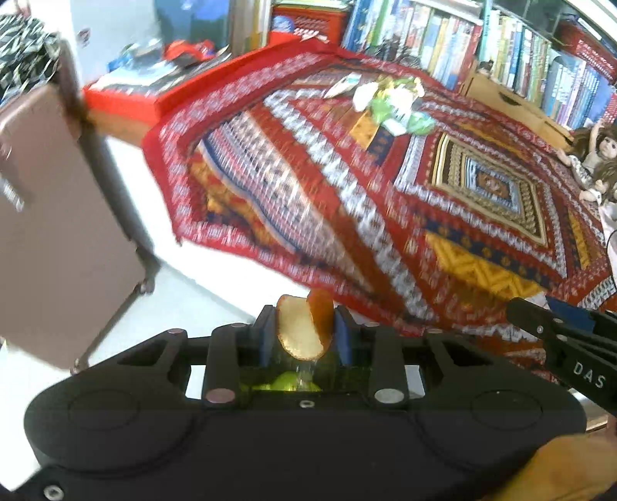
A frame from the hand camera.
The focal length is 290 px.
At what distance from the camera does the spot at pixel (388, 149) appear in cm? Format: JSON
=> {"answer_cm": 41.5}
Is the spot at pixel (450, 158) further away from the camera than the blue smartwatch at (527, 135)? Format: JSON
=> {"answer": null}
Where in the image do you see a patterned red bedspread, and how far from the camera (in cm)? Format: JSON
=> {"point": [386, 200], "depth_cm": 34.8}
